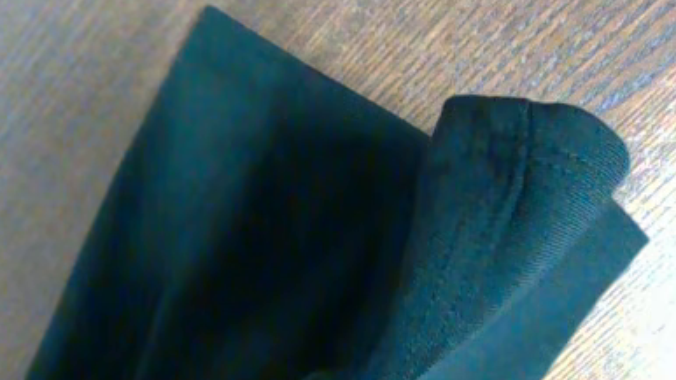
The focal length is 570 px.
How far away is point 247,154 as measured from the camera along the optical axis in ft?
0.707

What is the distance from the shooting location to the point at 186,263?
8.62 inches

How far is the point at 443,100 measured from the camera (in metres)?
0.195

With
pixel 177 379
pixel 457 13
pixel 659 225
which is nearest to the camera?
pixel 659 225

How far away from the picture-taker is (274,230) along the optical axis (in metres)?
0.210

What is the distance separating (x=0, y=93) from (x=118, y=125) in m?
0.064

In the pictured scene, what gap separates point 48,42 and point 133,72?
0.047m

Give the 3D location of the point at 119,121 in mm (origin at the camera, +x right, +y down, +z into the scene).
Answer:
(-89, -28, 233)

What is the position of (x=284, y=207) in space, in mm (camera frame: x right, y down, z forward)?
(-20, 7, 210)

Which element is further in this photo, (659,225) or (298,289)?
(298,289)

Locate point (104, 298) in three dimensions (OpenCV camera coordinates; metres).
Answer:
(-0.095, 0.044, 0.230)

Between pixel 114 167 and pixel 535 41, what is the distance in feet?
0.547

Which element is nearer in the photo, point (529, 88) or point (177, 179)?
point (529, 88)

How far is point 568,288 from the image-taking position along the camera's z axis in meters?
0.180

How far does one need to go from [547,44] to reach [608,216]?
0.059 m

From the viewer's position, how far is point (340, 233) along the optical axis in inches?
7.99

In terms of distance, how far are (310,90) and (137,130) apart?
75 mm

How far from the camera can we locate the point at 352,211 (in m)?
0.202

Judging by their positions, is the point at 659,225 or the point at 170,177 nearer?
the point at 659,225

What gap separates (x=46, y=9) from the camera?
247 mm

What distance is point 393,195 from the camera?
198 millimetres

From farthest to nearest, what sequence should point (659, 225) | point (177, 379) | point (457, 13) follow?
point (177, 379), point (457, 13), point (659, 225)

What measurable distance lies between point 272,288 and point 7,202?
13.0 centimetres
